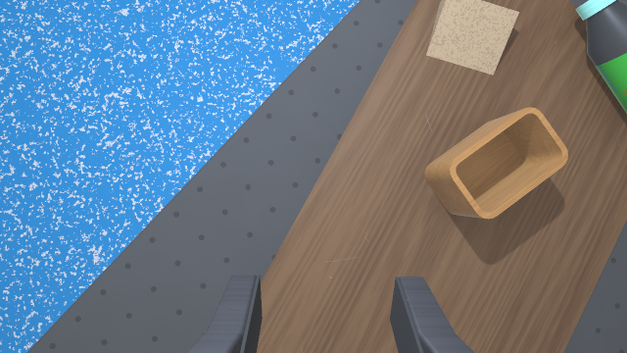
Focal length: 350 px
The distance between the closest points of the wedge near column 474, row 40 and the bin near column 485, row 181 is 4 centimetres.
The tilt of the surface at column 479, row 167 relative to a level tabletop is 0°.
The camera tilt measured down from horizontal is 85°.
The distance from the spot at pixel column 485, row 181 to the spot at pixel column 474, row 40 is 13 centimetres.
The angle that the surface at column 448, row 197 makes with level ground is 90°.
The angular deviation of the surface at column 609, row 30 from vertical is 30°.
